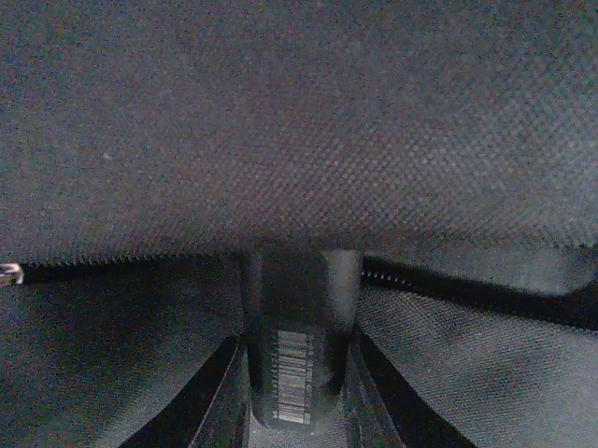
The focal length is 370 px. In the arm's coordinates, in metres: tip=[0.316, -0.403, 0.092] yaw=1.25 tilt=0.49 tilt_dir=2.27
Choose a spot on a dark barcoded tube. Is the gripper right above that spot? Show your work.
Dark barcoded tube: at (298, 289)
Spot straight below the gripper: (298, 357)
Error right in the image ≈ -0.005 m
Error up in the image ≈ 0.022 m
Image right, in the arm's axes = (cos(yaw), sin(yaw)) = (cos(1.25), sin(1.25)) = (0.315, 0.949)
Image up, in the arm's axes = (-sin(yaw), cos(yaw)) = (-0.949, 0.315)
Move = error right × image right + error up × image up = -0.005 × (0.315, 0.949) + 0.022 × (-0.949, 0.315) = (-0.022, 0.002) m
New position = tip + move = (0.316, -0.403) + (-0.022, 0.002) = (0.294, -0.401) m
Length of the move = √((-0.022)² + 0.002²) = 0.022 m
Lined up (within 0.02 m)? 0.022 ≥ 0.02, so no
